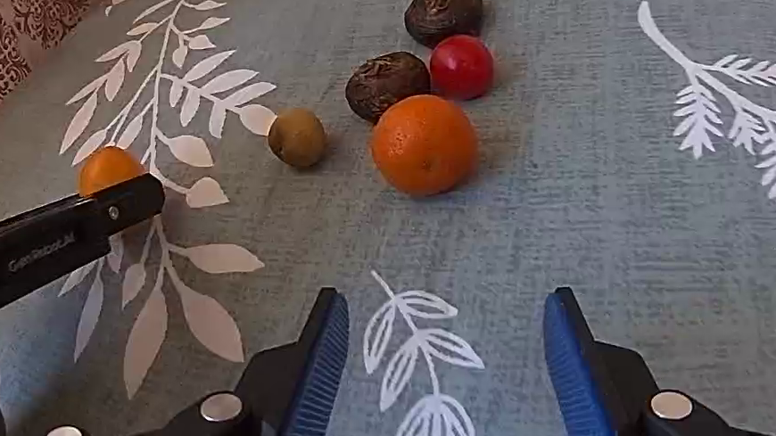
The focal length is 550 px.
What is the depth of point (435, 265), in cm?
19.4
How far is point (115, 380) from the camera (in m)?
0.181
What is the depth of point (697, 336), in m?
0.152
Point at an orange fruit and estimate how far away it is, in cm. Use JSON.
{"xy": [425, 139], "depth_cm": 19.8}
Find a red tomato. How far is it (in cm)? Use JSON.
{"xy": [458, 66], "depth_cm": 24.1}
